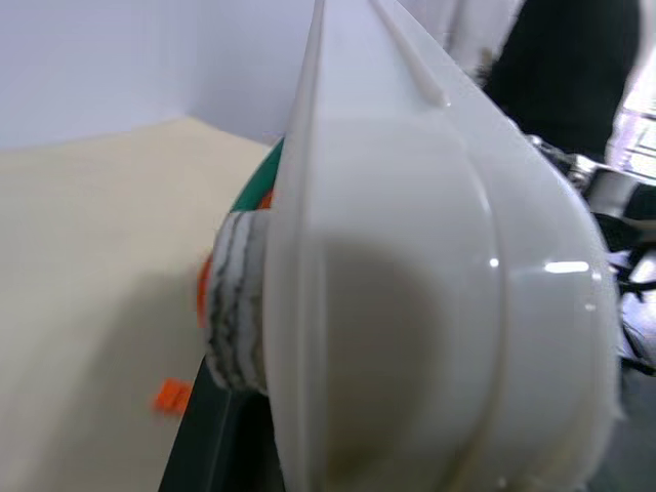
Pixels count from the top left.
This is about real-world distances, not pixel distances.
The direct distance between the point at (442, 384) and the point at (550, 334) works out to 0.4 inches.
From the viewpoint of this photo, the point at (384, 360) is 1.4 inches away.
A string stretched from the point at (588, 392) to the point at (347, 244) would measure 1.0 inches.
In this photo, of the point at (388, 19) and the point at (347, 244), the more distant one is the point at (388, 19).
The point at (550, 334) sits 1.4 inches from the camera.
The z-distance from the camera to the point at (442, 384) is 1.4 inches.
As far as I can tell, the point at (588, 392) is 1.4 inches from the camera.
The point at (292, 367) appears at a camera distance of 1.4 inches.
